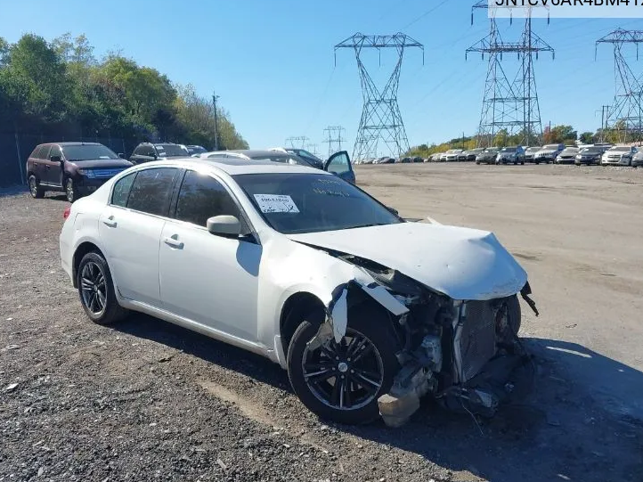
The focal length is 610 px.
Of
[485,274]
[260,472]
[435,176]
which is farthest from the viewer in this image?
[435,176]

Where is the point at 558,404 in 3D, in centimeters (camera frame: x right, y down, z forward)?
(173, 120, 447)

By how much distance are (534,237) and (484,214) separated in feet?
13.3

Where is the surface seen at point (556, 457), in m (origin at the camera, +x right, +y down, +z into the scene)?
(1.44, 1.33, 3.74)

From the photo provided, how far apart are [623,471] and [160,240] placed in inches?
151

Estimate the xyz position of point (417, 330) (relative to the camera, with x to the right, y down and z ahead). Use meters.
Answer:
(0.63, 0.58, 4.02)

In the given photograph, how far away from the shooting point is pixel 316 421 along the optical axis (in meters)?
4.15

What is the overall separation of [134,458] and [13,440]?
835mm

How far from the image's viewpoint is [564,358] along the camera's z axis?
212 inches

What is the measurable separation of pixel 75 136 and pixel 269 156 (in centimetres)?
2398

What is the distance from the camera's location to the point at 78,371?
4942mm

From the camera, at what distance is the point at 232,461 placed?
11.9ft

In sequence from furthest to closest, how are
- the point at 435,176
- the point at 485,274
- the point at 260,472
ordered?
the point at 435,176 > the point at 485,274 > the point at 260,472

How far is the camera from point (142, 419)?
4.14 meters

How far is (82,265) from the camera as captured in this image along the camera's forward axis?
6.21 meters

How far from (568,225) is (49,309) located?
1104 cm

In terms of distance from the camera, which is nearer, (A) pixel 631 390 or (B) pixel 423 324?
(B) pixel 423 324

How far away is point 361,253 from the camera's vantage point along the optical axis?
416 centimetres

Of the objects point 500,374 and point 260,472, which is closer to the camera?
point 260,472

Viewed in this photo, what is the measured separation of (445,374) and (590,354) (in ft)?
7.28

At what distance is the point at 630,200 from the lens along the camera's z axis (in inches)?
780

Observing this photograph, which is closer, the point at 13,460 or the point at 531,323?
the point at 13,460

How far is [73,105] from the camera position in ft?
121
